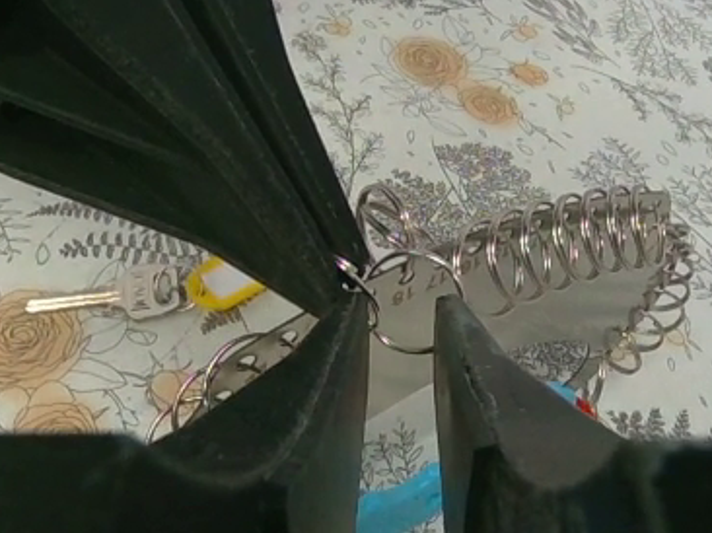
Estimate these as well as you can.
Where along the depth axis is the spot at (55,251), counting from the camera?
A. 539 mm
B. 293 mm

B

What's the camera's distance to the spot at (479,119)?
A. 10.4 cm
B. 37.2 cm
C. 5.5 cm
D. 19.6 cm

B

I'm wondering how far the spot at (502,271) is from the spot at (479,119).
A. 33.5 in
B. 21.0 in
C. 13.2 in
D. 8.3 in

D

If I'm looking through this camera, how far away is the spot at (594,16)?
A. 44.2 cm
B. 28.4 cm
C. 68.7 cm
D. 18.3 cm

A

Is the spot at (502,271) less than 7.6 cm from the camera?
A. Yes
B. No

B

